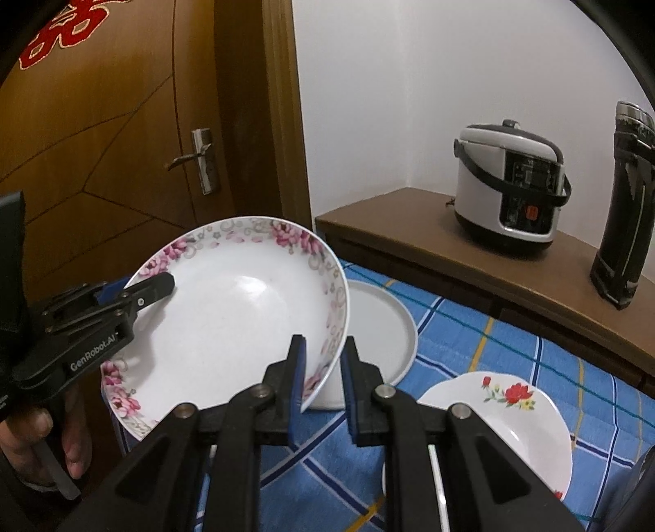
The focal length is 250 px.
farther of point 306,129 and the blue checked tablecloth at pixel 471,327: Point 306,129.
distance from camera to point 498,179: 26.8 centimetres.
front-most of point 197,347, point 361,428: Point 361,428.
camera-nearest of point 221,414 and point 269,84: Point 221,414.
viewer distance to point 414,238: 38.9 centimetres.
